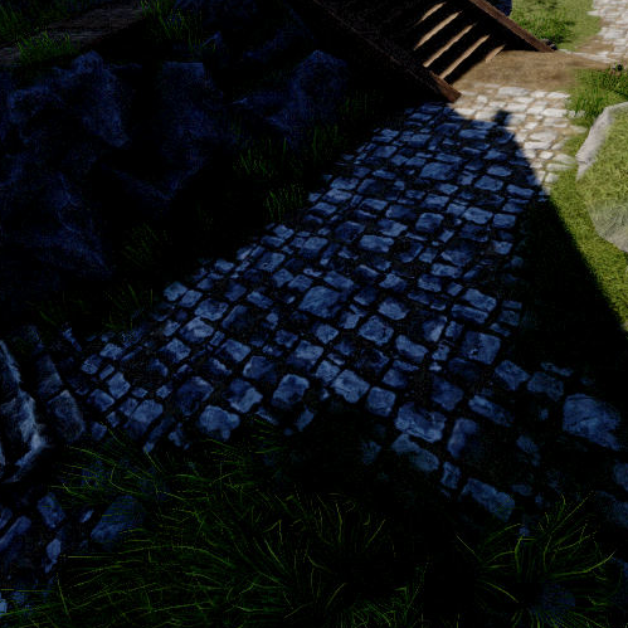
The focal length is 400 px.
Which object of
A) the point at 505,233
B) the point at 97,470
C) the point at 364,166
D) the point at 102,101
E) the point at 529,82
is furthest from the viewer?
the point at 529,82

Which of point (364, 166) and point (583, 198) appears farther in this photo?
point (364, 166)

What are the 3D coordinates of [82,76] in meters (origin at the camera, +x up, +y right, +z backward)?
(2.82, -2.73, -4.97)

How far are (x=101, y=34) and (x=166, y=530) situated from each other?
719 centimetres

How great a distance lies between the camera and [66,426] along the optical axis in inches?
158

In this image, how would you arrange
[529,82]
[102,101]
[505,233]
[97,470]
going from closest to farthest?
[97,470], [505,233], [102,101], [529,82]

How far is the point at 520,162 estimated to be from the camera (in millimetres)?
5398

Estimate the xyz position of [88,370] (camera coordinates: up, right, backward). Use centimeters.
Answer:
(-64, -253, -467)

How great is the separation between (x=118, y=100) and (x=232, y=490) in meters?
5.06

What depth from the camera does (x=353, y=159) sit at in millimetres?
6419

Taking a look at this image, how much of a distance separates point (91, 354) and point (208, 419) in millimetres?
1935

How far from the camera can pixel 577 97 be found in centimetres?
624

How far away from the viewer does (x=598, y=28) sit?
40.3ft

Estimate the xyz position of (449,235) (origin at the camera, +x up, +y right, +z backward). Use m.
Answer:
(0.93, 1.64, -4.77)

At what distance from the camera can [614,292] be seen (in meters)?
3.74

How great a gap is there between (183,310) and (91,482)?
6.74ft

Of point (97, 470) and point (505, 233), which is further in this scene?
point (505, 233)

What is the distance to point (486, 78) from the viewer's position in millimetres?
7399

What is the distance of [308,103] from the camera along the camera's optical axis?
6.54 meters

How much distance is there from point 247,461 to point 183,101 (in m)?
4.96

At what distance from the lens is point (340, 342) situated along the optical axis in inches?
162

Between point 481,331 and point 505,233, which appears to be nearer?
point 481,331

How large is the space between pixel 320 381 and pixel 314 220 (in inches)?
102
